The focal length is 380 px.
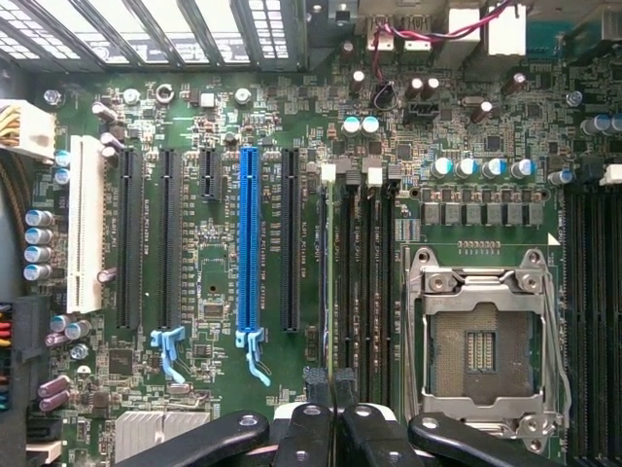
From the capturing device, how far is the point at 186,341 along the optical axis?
0.197 meters

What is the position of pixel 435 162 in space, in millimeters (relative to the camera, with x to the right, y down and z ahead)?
(63, -37, 191)

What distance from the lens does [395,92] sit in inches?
7.81

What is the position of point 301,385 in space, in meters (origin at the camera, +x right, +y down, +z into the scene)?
(-0.004, 0.076, 0.196)

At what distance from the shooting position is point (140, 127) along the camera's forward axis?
20.1cm

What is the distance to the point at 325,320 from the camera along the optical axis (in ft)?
0.628

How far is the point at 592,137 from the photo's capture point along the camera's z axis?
0.198 m

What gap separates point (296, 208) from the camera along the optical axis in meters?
0.194

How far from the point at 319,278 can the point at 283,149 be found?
6.7 cm

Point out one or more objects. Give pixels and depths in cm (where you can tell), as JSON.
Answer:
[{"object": "empty processor socket", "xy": [481, 341], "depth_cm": 19.2}, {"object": "ram", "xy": [329, 283]}]

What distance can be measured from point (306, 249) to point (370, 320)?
1.90 inches

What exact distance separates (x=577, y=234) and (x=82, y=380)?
26.7 centimetres

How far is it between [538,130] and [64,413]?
0.287 metres

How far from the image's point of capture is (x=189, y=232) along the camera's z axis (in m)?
0.199

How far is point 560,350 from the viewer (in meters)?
0.193
